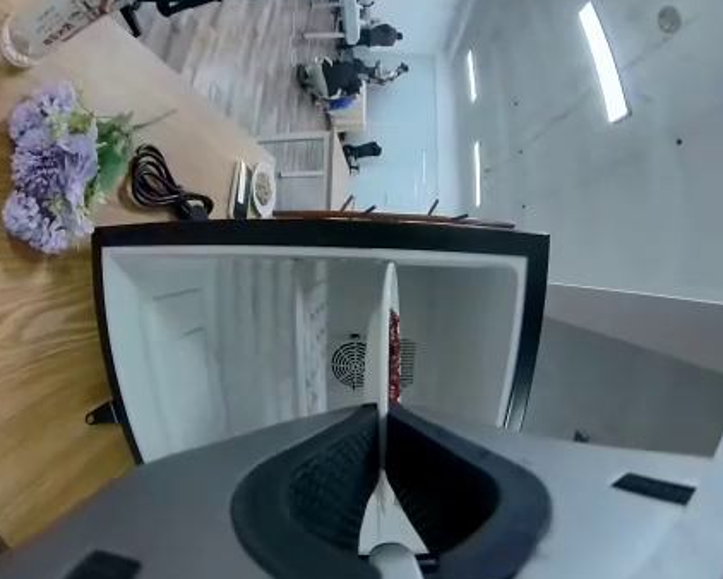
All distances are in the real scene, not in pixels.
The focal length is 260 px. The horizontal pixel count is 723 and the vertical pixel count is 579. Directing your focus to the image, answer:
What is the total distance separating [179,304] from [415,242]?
336 mm

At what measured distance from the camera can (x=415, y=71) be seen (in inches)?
164.92

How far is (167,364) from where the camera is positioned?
0.30m

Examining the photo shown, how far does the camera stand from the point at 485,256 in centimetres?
19.2

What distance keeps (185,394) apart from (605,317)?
4.829 feet

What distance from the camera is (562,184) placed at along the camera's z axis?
8.691ft

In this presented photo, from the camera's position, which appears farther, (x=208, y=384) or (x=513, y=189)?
(x=513, y=189)

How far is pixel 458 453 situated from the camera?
6.6 centimetres

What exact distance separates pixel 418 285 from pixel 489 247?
214 millimetres

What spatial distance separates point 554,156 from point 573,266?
153.6 centimetres

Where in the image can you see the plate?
[389, 346]

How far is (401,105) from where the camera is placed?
4.29m

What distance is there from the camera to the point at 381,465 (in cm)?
10.1

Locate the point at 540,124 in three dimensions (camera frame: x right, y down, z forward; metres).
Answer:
(2.595, -2.420, 2.880)

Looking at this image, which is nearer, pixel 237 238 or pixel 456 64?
pixel 237 238

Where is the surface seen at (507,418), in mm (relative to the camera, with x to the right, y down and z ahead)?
(138, 125, 211)

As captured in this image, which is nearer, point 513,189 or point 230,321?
point 230,321

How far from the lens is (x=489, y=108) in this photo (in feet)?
13.42
